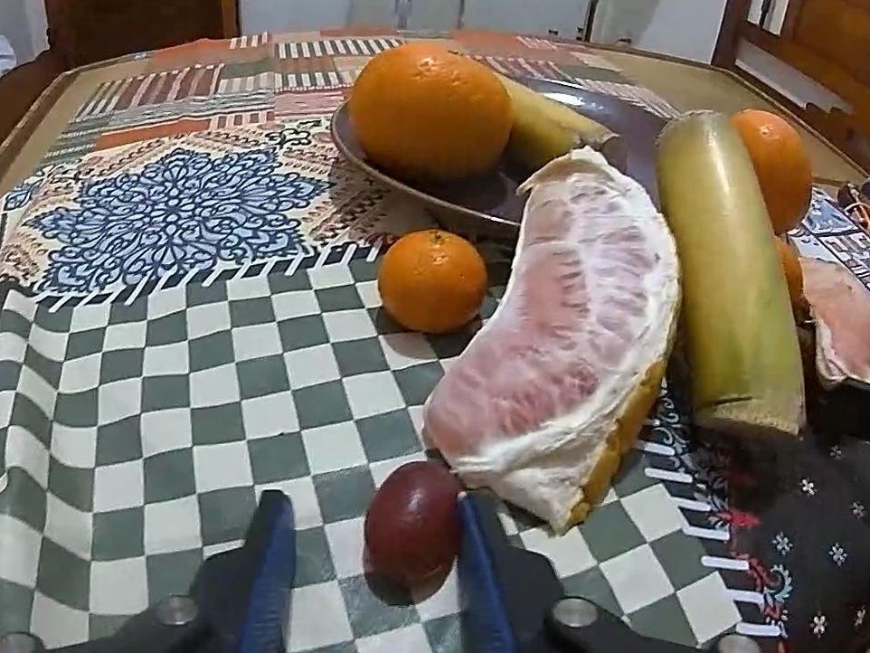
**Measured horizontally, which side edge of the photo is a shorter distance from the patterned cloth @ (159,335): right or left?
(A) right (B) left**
B

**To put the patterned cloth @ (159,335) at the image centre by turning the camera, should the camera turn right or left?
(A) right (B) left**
B

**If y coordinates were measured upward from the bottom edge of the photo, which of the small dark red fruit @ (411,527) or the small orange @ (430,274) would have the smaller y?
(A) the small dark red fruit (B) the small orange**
A

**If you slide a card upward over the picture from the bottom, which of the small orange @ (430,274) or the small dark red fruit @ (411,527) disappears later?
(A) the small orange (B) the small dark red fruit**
A

